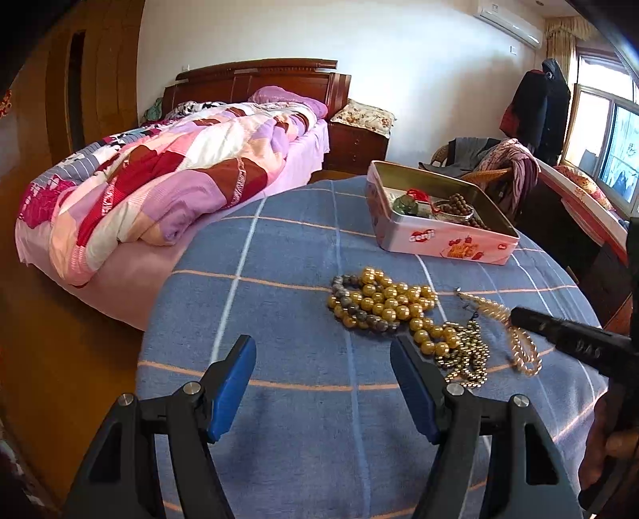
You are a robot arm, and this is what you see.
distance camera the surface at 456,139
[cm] Somewhere near 120.3 centimeters.
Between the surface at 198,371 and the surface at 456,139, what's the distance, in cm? ~168.5 centimeters
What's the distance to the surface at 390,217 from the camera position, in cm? Around 23.3 centimeters.
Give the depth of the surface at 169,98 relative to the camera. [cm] Around 175.9 centimeters.
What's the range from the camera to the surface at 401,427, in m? It's about 0.124 meters away.
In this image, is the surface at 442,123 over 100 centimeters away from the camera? yes
